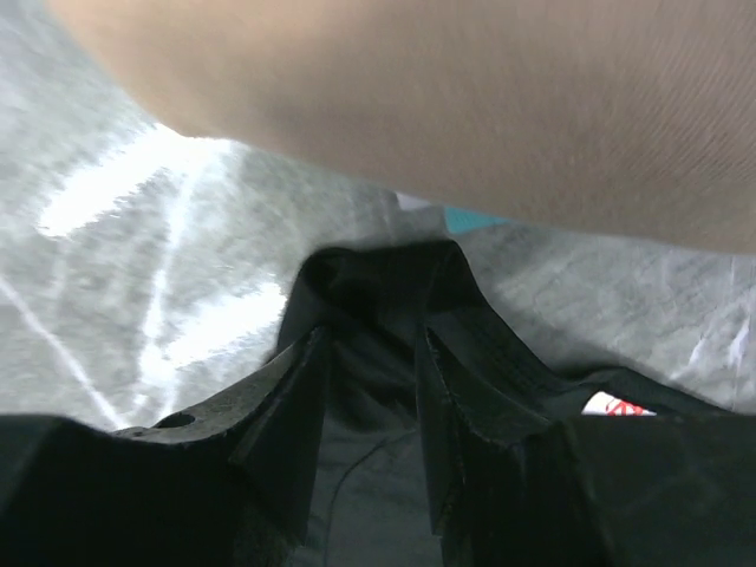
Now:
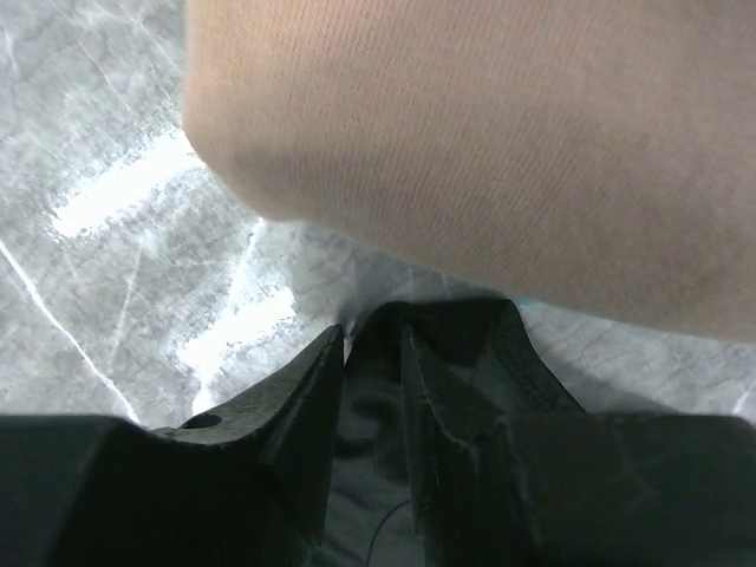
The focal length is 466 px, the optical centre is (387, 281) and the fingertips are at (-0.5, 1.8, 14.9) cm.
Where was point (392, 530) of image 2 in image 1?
[351, 490]
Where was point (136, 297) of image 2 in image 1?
[73, 245]
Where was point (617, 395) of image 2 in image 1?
[571, 344]
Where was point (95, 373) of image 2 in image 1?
[36, 329]
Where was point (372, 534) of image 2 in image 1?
[331, 495]
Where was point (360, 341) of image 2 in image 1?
[297, 291]
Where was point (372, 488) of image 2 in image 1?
[329, 444]
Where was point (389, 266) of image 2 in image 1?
[330, 207]
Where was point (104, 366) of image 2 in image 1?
[45, 321]
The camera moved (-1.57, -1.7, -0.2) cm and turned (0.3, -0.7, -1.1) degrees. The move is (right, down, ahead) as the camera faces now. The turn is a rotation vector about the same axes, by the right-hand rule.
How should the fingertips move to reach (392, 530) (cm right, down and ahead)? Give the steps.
Same point in image 1: (351, 490)
Lens distortion: small
Corrected for the turn = (351, 490) rotated by (-0.3, 0.7, 1.1) degrees = (353, 492)
Shift in x = 353 − 392 = -39 px
Pixels from centre = 353 − 387 = -34 px
Depth = (focal length × move right − pixels from centre × move ahead) ÷ shift = (466 × (-1.57) − (-34) × (-0.2)) ÷ (-39) = (-731.62 − 6.8) ÷ (-39) = -738.42 ÷ (-39) = 18.9 cm
Right of the camera = (x − centre x) × depth ÷ focal length = (392 − 387) × 18.9 ÷ 466 = 0.2 cm
Down from the camera = (y − centre y) × depth ÷ focal length = (530 − 281) × 18.9 ÷ 466 = 10.1 cm
From the fingertips = (right, down, depth) − fingertips = (0.2, 10.1, 18.9) − (-0.5, 1.8, 14.9) = (0.7, 8.3, 4.0) cm
If I closed now, would that point be between the fingertips? no
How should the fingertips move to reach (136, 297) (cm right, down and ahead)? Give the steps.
Same point in image 1: (73, 245)
Lens distortion: small
Corrected for the turn = (73, 245) rotated by (-0.3, 0.7, 1.1) degrees = (82, 242)
Shift in y = 242 − 297 = -55 px
Pixels from centre = 242 − 281 = -39 px
Depth = (focal length × move down − pixels from centre × move ahead) ÷ shift = (466 × (-1.7) − (-39) × (-0.2)) ÷ (-55) = (-792.2 − 7.8) ÷ (-55) = -800 ÷ (-55) = 14.5 cm
Right of the camera = (x − centre x) × depth ÷ focal length = (136 − 387) × 14.5 ÷ 466 = -7.8 cm
Down from the camera = (y − centre y) × depth ÷ focal length = (297 − 281) × 14.5 ÷ 466 = 0.5 cm
From the fingertips = (right, down, depth) − fingertips = (-7.8, 0.5, 14.5) − (-0.5, 1.8, 14.9) = (-7.3, -1.3, -0.4) cm
If I closed now, would that point be between the fingertips? no
